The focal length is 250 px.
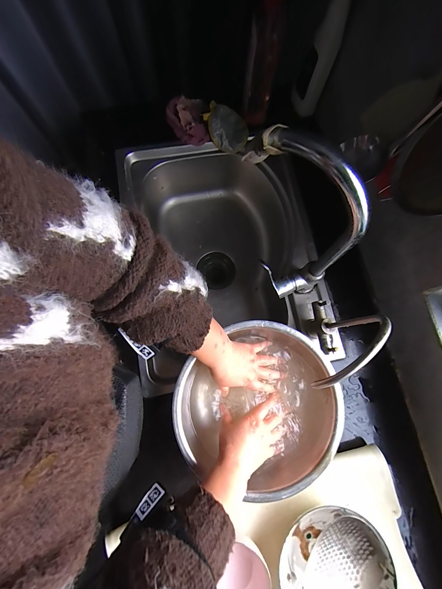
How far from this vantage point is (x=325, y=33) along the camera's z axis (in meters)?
0.507

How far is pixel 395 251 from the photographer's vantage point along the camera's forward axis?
46.9 centimetres

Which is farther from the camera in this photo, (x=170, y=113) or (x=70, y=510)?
(x=170, y=113)

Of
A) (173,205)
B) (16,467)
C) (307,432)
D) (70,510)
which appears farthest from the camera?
(173,205)

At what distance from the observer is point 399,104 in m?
0.379

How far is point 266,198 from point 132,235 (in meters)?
0.576

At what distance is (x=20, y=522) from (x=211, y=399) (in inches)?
12.94

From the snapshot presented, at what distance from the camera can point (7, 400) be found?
0.171 metres

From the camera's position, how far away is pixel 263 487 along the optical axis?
16.62 inches

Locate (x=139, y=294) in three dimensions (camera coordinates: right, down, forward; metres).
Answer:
(-0.089, 0.001, 0.274)

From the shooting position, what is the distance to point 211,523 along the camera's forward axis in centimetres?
29.5

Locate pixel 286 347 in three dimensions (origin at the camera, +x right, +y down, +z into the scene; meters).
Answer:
(0.127, 0.104, 0.492)

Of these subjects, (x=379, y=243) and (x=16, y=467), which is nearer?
(x=16, y=467)

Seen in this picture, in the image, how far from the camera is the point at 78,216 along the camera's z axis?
20.7 cm

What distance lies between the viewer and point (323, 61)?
0.546 metres

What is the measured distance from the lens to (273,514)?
0.468 m

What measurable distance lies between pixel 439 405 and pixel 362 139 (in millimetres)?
478

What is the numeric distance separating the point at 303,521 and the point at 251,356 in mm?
310

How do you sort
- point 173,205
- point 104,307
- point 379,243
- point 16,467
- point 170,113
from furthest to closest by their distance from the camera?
point 173,205
point 170,113
point 379,243
point 104,307
point 16,467

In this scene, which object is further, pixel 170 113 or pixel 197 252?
pixel 197 252

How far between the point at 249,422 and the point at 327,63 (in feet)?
2.474

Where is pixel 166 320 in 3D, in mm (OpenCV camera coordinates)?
(-66, 31, 307)

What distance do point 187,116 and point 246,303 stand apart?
19.48 inches
